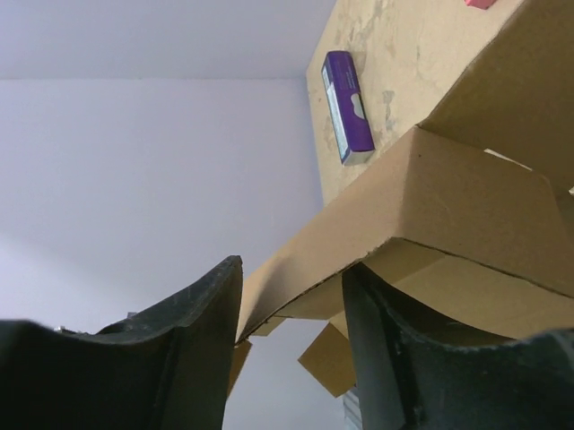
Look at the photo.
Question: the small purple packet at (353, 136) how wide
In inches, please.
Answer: about 2.1 inches

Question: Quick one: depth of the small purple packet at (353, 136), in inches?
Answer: about 21.3 inches

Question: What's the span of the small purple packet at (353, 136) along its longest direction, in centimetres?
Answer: about 19.4 centimetres

